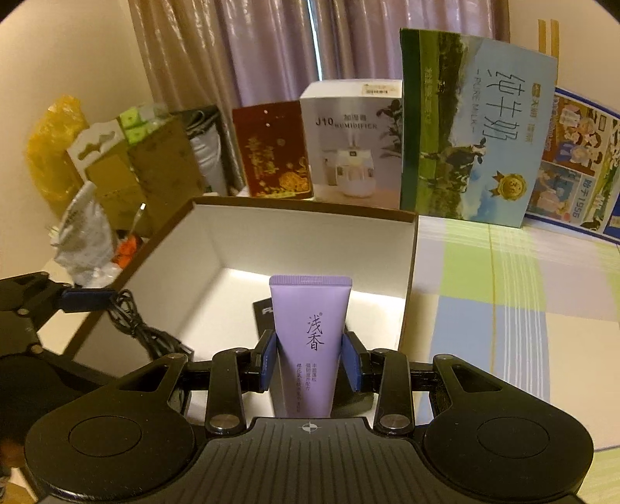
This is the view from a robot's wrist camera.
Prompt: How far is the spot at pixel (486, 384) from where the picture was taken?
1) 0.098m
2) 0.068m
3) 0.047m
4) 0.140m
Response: 2

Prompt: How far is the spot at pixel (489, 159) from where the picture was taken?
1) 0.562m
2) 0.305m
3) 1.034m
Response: 2

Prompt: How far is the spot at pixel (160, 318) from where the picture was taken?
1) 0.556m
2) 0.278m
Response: 2

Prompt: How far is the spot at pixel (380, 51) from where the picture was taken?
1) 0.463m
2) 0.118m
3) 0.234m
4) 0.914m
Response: 4

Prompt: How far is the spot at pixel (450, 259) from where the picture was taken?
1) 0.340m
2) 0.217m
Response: 1

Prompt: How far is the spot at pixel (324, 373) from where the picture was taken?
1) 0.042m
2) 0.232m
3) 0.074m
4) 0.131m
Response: 4

